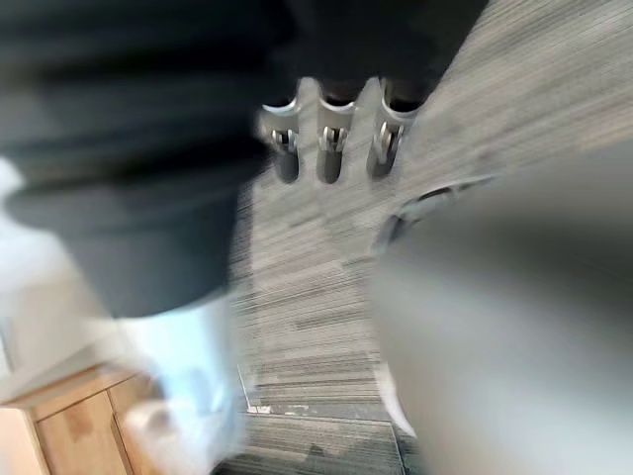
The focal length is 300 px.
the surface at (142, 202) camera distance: 2.5 in
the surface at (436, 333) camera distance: 4.3 in
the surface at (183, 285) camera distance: 3.5 in
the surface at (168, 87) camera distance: 1.9 in
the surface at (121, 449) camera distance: 31.0 in
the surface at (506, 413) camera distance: 3.4 in
